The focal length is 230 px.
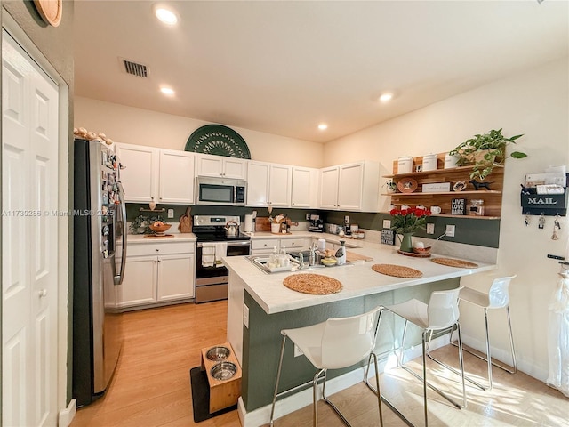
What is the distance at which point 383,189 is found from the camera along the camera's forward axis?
3.45 metres

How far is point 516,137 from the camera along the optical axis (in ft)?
6.81

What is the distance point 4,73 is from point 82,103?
278 centimetres

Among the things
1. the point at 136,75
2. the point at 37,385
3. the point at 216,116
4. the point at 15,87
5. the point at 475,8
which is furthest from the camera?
the point at 216,116

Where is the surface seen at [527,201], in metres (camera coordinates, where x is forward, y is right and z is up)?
(2.03, 2.17, 0.11)

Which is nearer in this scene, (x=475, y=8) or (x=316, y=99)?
(x=475, y=8)

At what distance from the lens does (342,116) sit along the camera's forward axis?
3.27m

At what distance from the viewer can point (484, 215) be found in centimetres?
234

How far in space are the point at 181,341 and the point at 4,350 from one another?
5.26 feet

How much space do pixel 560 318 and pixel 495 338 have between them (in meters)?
0.61

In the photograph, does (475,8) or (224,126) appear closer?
(475,8)

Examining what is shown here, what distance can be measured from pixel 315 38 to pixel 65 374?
2.89 metres

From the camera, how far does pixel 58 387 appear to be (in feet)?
4.58

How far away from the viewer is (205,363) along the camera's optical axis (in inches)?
67.4

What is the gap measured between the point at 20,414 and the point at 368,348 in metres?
1.71

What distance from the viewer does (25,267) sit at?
3.53 feet

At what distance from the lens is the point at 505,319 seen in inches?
86.7

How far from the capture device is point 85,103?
303cm

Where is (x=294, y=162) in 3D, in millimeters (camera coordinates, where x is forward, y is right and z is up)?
(4516, 202, 1011)

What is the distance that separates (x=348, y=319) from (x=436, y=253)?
2.20 meters

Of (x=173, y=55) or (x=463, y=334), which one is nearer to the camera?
(x=173, y=55)

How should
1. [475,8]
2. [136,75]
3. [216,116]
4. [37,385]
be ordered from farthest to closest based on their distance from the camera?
1. [216,116]
2. [136,75]
3. [475,8]
4. [37,385]

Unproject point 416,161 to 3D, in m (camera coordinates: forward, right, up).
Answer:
(2.94, 1.70, 0.67)
